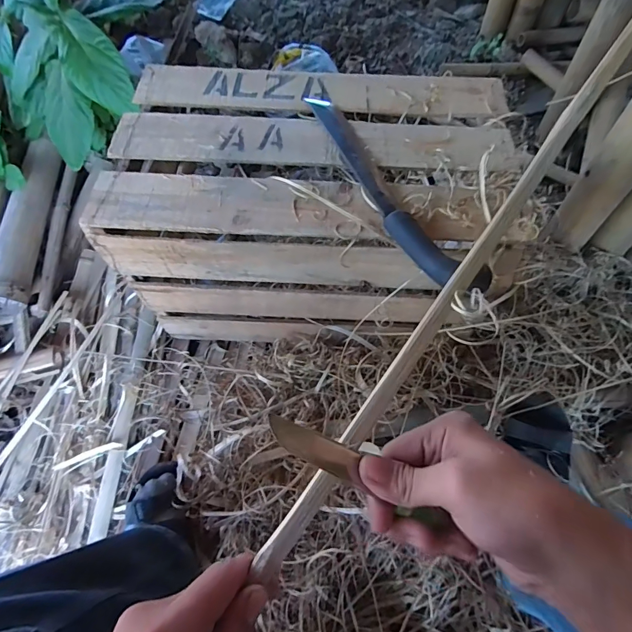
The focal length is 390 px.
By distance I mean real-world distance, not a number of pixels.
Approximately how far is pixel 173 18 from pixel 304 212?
1.33 m

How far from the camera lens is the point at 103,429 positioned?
74.0cm

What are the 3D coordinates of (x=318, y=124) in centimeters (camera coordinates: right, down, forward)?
(0.4, -28.8, 58.2)

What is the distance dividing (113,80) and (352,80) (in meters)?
0.52

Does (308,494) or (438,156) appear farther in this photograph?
(438,156)

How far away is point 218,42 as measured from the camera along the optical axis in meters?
1.24

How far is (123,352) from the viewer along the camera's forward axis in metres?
0.81

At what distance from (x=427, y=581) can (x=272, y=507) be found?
27.4 centimetres

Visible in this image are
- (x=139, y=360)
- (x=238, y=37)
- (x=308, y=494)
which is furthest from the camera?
(x=238, y=37)

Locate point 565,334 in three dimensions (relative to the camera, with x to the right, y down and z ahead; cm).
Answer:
(42.9, 3.1, 66.7)

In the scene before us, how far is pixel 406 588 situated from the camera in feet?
2.05

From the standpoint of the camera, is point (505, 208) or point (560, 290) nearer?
point (505, 208)

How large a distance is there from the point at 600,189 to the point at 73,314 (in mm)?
1046

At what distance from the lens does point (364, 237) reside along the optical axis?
1.623 feet

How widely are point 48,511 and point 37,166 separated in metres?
0.76

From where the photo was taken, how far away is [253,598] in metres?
0.20

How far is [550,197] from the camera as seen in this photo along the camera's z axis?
1019 millimetres

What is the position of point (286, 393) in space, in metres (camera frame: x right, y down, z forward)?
(-0.055, 0.146, 0.728)

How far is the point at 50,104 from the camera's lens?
2.757ft

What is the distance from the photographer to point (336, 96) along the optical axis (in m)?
0.62

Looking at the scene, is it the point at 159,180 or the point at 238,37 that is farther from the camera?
the point at 238,37

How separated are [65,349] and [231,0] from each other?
1.33 metres

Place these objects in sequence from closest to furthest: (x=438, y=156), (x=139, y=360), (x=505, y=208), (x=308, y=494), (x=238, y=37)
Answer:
1. (x=308, y=494)
2. (x=505, y=208)
3. (x=438, y=156)
4. (x=139, y=360)
5. (x=238, y=37)
